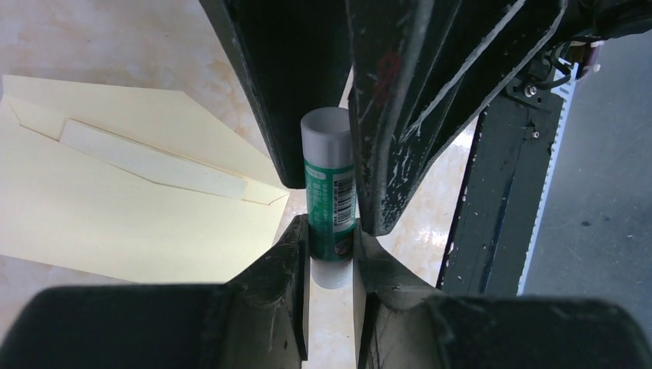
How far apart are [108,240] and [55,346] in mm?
279

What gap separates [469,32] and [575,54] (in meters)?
0.470

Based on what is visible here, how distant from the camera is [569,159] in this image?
1.411 feet

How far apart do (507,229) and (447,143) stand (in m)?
0.357

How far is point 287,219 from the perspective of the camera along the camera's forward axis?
0.312 meters

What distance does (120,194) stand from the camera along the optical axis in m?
0.262

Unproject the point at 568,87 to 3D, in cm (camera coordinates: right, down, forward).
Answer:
(30.3, -12.4, 42.0)

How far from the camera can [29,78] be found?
23.7 cm

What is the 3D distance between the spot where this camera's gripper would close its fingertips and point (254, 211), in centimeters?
16.6

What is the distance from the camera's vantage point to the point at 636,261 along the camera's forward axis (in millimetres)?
494

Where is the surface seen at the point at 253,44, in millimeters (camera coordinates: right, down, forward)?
(-21, -38, 89)

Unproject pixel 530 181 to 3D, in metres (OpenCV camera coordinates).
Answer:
(0.246, -0.003, 0.408)

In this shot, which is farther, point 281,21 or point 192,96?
point 192,96

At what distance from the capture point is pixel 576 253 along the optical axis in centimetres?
44.9

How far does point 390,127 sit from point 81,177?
273 mm

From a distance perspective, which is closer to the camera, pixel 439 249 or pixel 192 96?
pixel 192 96

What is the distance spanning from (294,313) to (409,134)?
5.7cm

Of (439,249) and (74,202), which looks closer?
(74,202)

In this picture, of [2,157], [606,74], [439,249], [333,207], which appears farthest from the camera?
[606,74]

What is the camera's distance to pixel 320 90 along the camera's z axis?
0.115 meters

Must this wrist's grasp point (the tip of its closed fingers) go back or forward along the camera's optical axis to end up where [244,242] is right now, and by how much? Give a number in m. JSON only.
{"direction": "forward", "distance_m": 0.151}

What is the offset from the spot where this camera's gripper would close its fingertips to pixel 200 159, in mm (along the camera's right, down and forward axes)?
(-111, -41, 132)

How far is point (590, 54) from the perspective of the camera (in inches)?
16.89

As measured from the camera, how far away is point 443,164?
1.207 feet

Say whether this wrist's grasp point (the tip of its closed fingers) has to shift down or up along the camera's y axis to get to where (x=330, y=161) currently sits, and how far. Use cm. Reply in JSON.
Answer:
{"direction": "up", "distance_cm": 2.7}

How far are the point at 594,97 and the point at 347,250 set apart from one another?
47.9 centimetres

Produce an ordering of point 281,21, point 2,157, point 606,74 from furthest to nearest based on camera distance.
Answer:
1. point 606,74
2. point 2,157
3. point 281,21
